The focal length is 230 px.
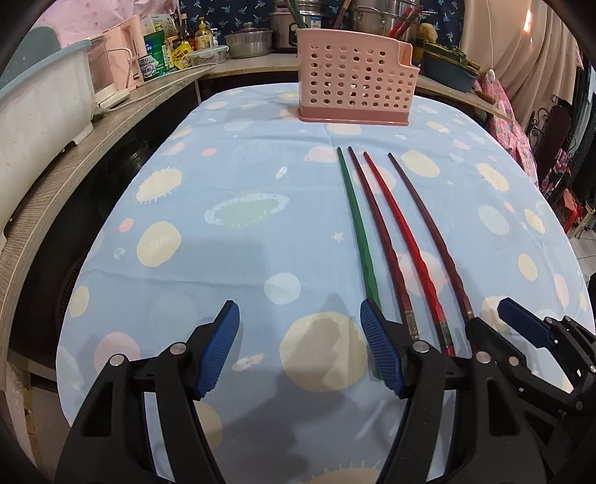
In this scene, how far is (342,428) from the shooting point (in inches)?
3.82

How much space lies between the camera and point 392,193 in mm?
210

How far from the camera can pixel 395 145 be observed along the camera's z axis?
268mm

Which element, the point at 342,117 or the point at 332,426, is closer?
the point at 332,426

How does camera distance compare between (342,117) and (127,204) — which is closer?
(127,204)

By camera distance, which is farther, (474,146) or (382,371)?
(474,146)

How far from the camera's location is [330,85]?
267 mm

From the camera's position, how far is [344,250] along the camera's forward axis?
17.1 centimetres

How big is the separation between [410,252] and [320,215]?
3.21 inches

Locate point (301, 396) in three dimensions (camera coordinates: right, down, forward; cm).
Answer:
(0.2, 9.0, 11.1)

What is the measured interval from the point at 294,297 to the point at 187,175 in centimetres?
19.0

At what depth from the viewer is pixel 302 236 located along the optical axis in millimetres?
179

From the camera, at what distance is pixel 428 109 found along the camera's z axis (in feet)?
1.28

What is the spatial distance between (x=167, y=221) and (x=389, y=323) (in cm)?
20.1

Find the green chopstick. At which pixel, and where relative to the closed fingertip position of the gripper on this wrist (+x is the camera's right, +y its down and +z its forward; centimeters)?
(358, 227), offset (4.9, -4.6, 5.2)

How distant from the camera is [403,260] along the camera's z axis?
0.539 feet

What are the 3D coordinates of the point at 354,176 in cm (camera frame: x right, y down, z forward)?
(5.7, -6.7, 22.6)

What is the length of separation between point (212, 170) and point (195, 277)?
13.5cm
